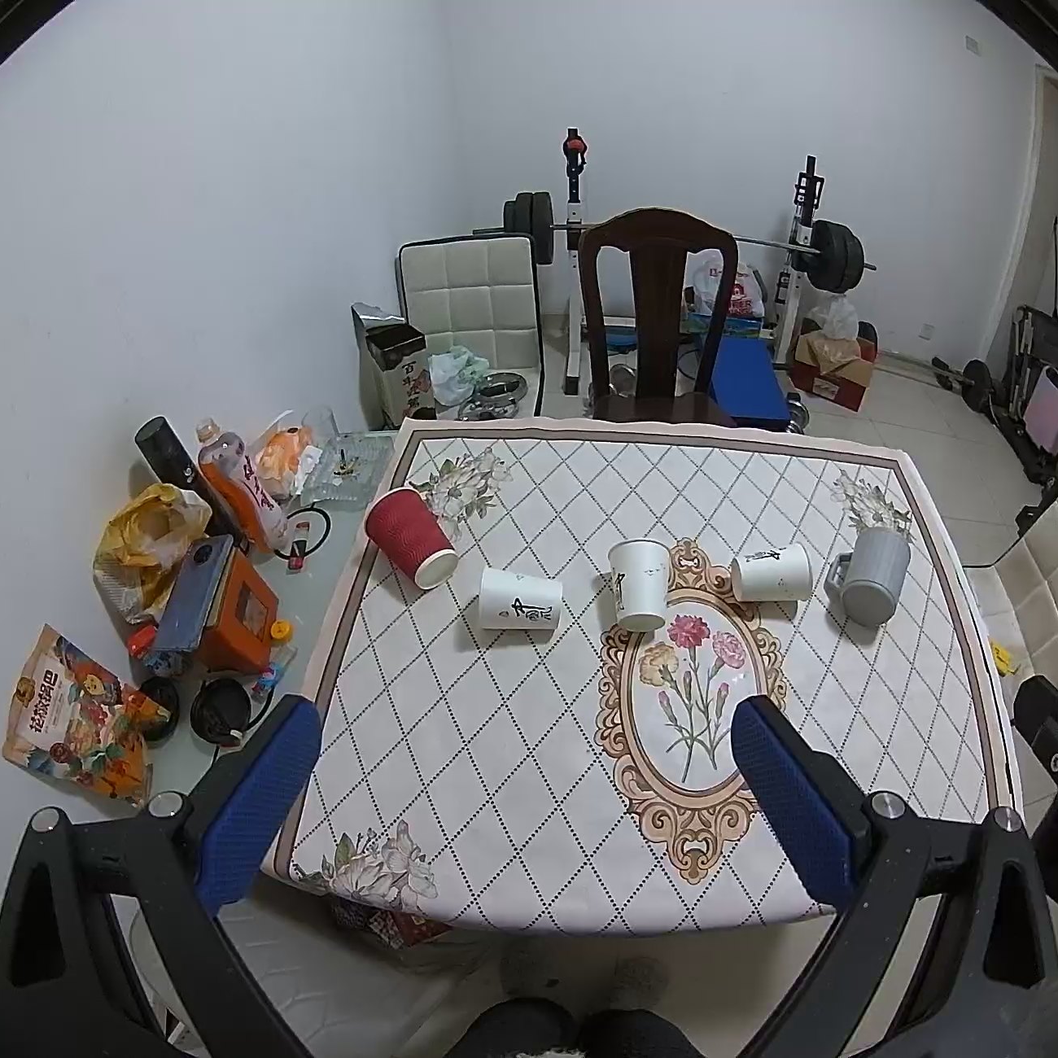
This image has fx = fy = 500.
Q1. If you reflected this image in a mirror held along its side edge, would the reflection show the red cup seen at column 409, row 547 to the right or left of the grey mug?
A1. Right

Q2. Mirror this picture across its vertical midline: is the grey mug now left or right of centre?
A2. Left

